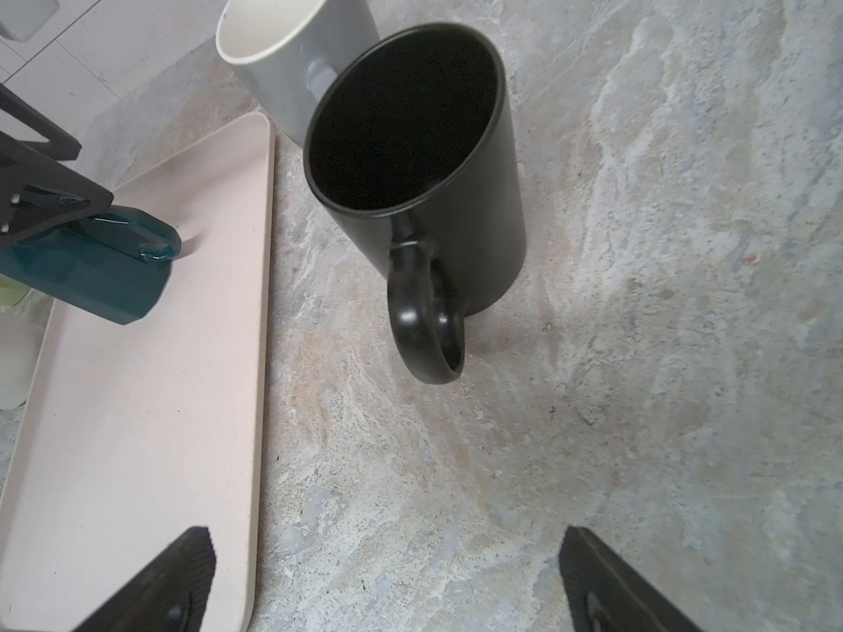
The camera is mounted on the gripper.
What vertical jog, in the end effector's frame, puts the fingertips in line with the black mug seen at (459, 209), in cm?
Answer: up: 6.5 centimeters
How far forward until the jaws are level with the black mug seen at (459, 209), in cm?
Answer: 7.5 centimeters
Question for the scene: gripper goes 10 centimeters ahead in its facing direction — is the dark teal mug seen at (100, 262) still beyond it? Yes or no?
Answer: yes
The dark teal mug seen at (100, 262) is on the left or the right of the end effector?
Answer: left
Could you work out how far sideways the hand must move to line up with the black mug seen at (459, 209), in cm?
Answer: right: 2.5 centimeters
